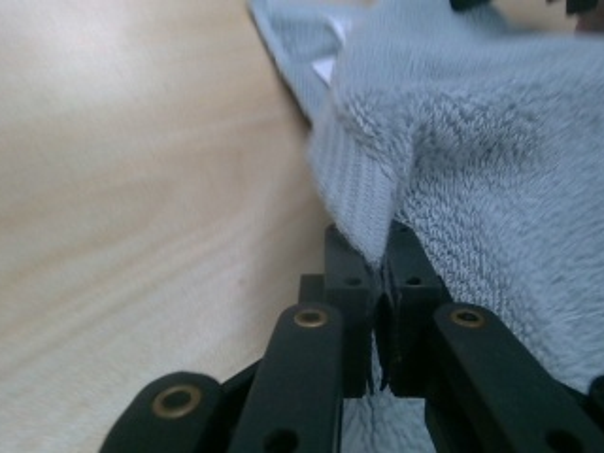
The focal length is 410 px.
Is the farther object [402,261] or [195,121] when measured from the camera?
[195,121]

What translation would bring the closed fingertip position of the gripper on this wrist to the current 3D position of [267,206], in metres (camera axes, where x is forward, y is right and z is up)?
(0.040, -0.029, 0.015)

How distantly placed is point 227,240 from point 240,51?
10.1 centimetres

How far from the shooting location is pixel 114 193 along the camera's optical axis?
13.7 centimetres

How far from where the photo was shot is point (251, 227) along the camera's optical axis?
146mm

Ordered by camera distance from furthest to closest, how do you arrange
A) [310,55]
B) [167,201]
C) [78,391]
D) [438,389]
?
[310,55], [167,201], [78,391], [438,389]

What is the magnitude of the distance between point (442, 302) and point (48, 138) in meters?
0.135

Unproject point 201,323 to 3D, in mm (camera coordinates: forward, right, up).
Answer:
(123, -30, -29)

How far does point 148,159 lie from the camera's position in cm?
14.8

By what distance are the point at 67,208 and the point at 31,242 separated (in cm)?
1.4

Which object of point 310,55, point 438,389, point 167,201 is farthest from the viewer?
point 310,55

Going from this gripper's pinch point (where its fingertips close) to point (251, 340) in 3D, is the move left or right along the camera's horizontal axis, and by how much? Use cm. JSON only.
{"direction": "left", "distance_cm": 3.2}

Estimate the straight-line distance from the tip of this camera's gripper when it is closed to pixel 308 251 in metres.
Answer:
0.039

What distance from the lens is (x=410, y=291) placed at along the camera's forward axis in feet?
0.248

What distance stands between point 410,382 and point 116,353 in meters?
0.079

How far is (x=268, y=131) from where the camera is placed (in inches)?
6.79

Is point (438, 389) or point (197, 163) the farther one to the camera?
point (197, 163)

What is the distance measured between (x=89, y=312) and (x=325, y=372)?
8.5 centimetres

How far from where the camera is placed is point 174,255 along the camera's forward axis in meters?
0.132

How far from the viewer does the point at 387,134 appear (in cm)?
10.4

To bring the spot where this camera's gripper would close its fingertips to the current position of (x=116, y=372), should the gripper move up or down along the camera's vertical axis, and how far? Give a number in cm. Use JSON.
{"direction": "down", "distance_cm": 3.1}

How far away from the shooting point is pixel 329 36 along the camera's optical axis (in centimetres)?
21.5

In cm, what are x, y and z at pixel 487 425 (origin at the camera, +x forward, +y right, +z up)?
(5.1, 2.4, -2.5)

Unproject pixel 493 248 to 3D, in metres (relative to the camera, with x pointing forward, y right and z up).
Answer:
(0.133, 0.064, -0.007)

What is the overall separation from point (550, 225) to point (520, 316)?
40 mm

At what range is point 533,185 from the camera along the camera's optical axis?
14.8cm

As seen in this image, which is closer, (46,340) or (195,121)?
(46,340)
